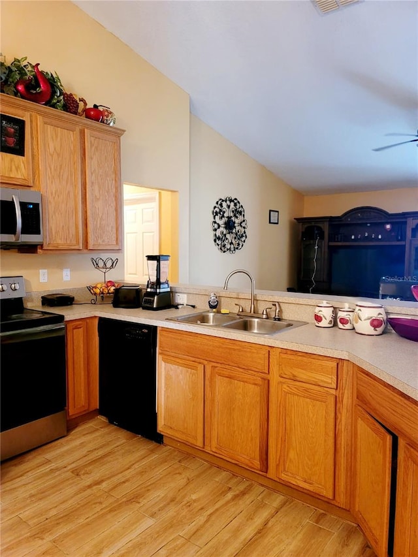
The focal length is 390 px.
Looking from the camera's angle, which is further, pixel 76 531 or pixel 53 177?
pixel 53 177

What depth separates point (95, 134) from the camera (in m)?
3.12

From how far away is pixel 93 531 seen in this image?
1864 mm

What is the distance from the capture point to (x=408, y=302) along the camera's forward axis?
2.46m

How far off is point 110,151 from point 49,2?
1286mm

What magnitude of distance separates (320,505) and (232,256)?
13.2 feet

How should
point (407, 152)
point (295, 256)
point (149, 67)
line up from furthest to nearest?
point (295, 256) > point (407, 152) > point (149, 67)

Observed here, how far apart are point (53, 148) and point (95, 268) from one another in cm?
120

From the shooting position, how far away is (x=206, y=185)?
5227 mm

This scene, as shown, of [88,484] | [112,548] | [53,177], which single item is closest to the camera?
[112,548]

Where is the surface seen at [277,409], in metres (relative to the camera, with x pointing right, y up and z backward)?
(0.37, -0.71, -2.09)

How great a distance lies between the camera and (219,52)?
367 cm

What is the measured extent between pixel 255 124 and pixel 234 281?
2.22 m

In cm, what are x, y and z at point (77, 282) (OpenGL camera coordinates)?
(-120, -4, -352)

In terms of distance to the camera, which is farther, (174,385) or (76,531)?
(174,385)

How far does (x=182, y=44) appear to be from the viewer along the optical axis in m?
3.69

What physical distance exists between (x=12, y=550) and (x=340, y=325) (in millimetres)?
2020

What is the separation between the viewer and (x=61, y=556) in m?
1.71

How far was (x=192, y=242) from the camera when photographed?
16.6 ft

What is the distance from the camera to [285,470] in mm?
2080

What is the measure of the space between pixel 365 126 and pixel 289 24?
174 centimetres

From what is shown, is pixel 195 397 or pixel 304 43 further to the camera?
pixel 304 43

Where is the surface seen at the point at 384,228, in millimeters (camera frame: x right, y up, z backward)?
(2827, 811, -6227)
